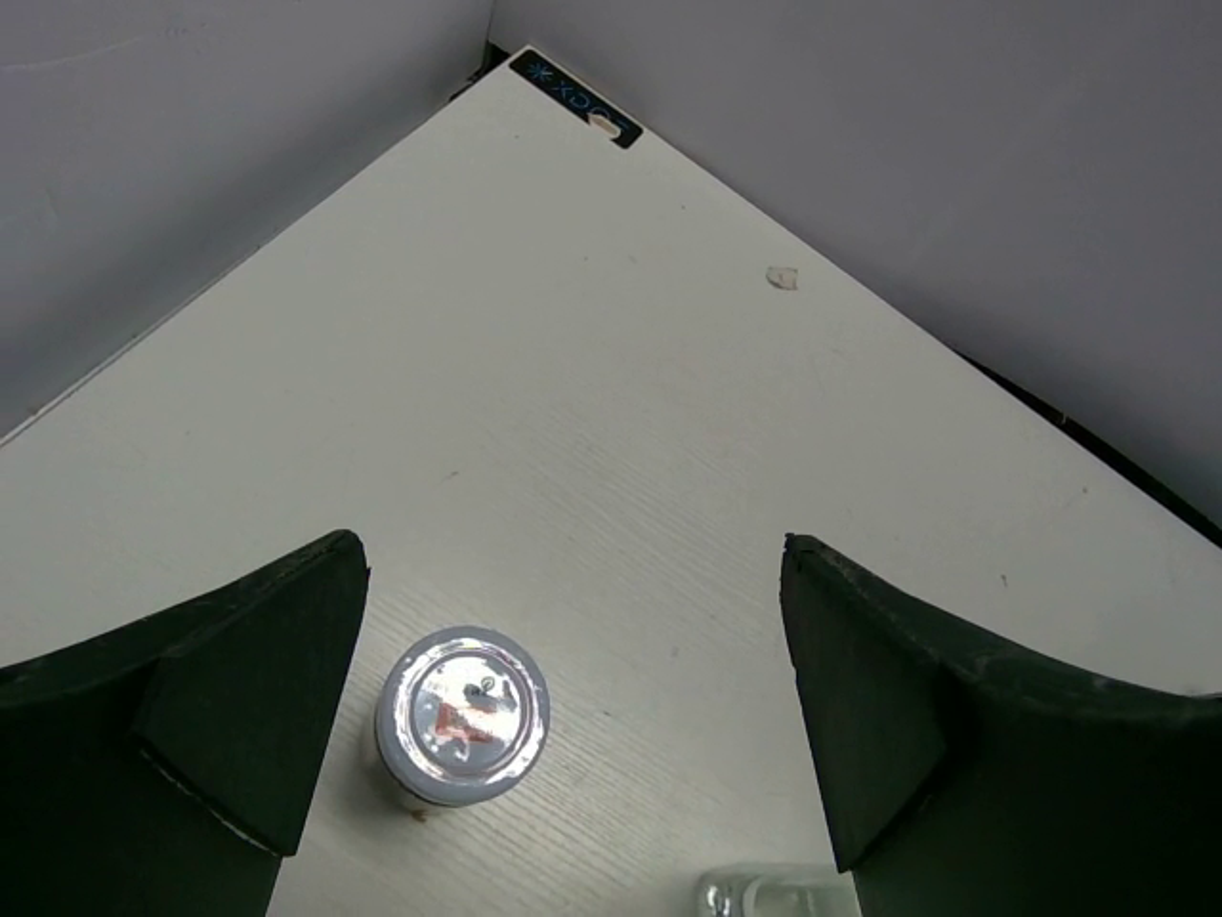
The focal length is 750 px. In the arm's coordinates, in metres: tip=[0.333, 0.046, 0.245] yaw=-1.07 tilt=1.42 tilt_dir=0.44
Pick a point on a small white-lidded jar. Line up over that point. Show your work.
Small white-lidded jar: at (464, 719)
Where the gripper would land: (437, 696)
Gap right in the picture ≈ 0.011 m
Gap up in the picture ≈ -0.007 m
Picture right, in the arm's axes = (cos(yaw), sin(yaw)) = (cos(-1.07), sin(-1.07)) = (0.480, -0.877)
Picture up, in the arm's axes = (-sin(yaw), cos(yaw)) = (0.877, 0.480)
Move = gap right × picture right + gap up × picture up = 0.011 × (0.480, -0.877) + (-0.007) × (0.877, 0.480) = (-0.001, -0.013) m
New position = tip + move = (0.333, 0.046) + (-0.001, -0.013) = (0.332, 0.033) m
Length of the move = √((-0.001)² + (-0.013)²) = 0.013 m
Lined up to begin with (within 0.02 m)? 0.013 < 0.02, so yes
